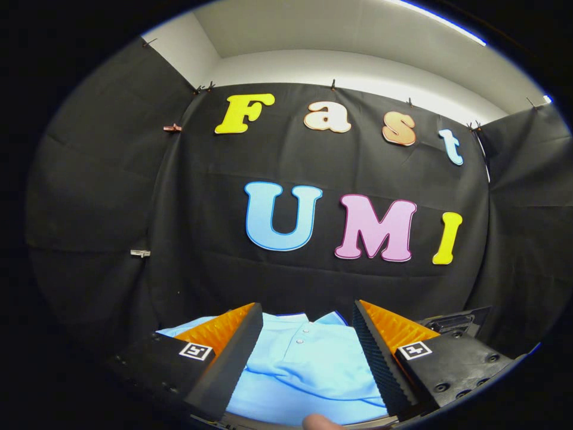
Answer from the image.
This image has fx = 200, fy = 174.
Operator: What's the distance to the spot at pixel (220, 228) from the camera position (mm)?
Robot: 856
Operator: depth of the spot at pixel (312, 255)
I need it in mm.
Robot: 818
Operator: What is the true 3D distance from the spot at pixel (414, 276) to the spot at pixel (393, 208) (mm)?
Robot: 410
